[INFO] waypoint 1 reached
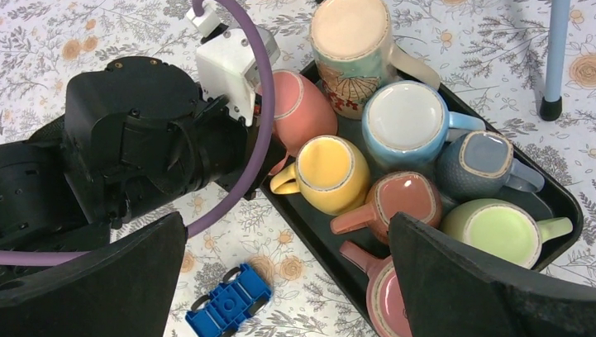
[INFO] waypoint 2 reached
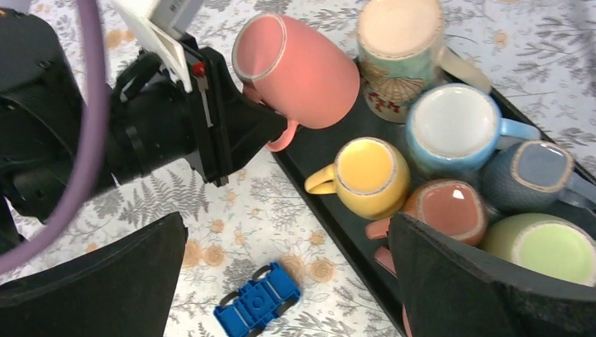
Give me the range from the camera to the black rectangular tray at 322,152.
Around 0.458 meters
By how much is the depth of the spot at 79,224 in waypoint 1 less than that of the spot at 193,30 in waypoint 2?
0.351 meters
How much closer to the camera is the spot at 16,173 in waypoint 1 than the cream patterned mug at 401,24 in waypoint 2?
0.108 meters
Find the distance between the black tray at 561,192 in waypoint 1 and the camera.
Around 0.362 meters
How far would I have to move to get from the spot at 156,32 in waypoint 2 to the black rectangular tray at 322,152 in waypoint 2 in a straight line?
Around 0.287 meters
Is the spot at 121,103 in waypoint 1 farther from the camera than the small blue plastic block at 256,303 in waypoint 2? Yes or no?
No
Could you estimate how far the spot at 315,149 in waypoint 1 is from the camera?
Around 0.351 meters
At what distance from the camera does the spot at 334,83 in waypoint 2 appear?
Around 0.308 meters
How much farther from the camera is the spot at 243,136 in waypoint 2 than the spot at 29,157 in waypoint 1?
0.080 meters
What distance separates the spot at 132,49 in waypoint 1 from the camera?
Around 0.574 meters
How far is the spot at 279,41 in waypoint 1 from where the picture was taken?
Around 0.511 meters
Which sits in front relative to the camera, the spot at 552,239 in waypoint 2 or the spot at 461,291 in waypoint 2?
The spot at 461,291 in waypoint 2
